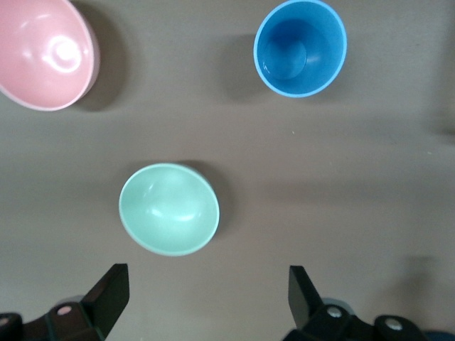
The side offset from the fingertips to the bowl near (50, 56) works out to 21.8 centimeters left.
For a straight-on approach to the cup near (301, 42), shift the end effector 9.8 centimeters right and 19.4 centimeters up.
